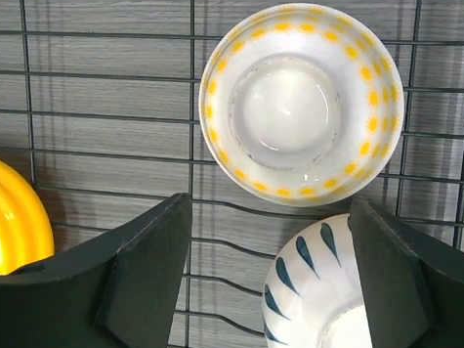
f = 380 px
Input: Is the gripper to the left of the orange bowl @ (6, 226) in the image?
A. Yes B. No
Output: B. No
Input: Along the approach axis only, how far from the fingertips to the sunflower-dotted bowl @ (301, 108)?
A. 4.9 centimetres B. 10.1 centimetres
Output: A. 4.9 centimetres
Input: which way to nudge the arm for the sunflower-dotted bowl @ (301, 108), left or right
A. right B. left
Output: A. right
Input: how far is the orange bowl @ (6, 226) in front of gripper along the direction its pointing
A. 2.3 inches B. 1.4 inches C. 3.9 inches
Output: B. 1.4 inches
